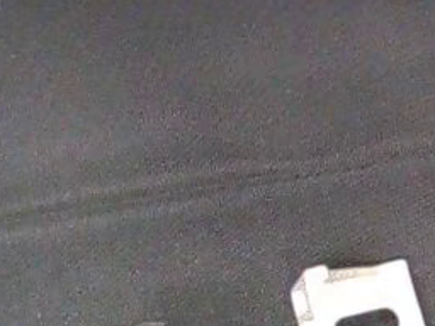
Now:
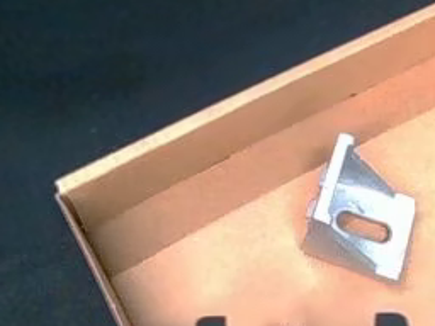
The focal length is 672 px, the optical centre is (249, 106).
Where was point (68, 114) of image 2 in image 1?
out of view
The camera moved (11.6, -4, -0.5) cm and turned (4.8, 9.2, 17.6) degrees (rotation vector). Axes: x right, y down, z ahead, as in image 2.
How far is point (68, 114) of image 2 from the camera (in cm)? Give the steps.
Match in image 1: out of view, so can't triangulate
Depth: about 28.4 cm
